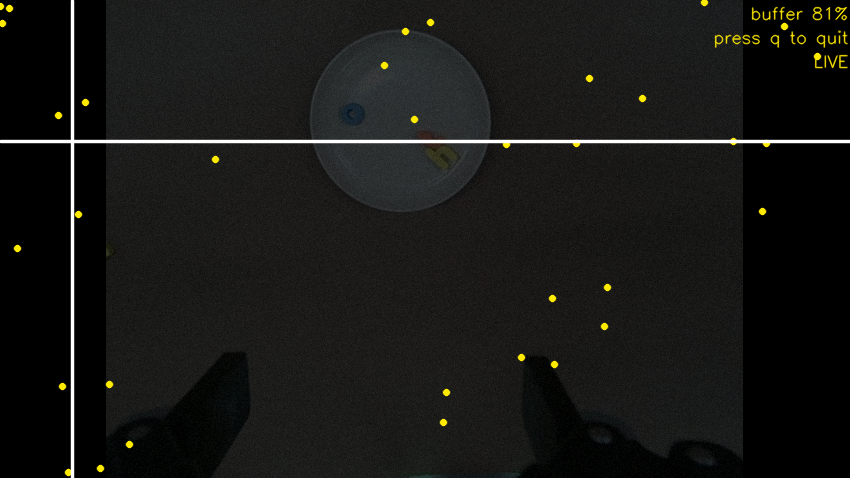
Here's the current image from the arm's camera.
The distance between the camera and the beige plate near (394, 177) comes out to 54.7 centimetres.
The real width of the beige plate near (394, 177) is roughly 19.9 centimetres.
